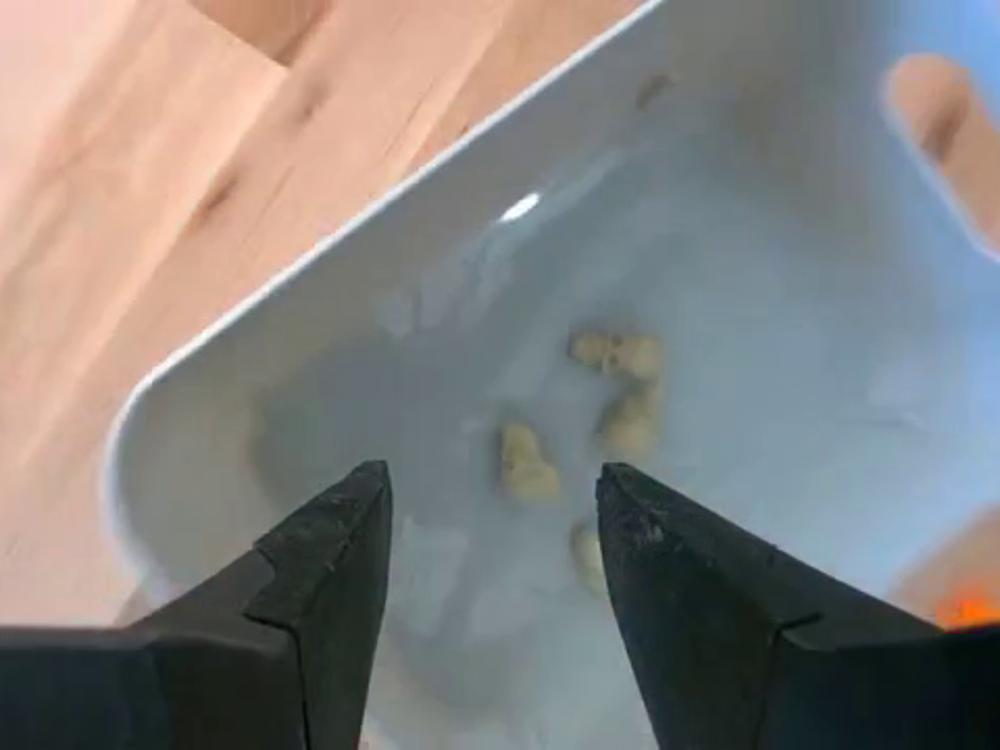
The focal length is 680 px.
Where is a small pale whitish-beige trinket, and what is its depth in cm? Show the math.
Location: (530, 478)
Edges: (530, 428), (530, 498)
Apparent span = 498 - 428 = 70 px
True span ~ 2.1 cm
Distance = focal length * true span / apparent span = 680 * 2.1 / 70 = 20.4 cm
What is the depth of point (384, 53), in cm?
19.9
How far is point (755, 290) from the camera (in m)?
0.21
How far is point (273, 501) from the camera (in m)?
0.19
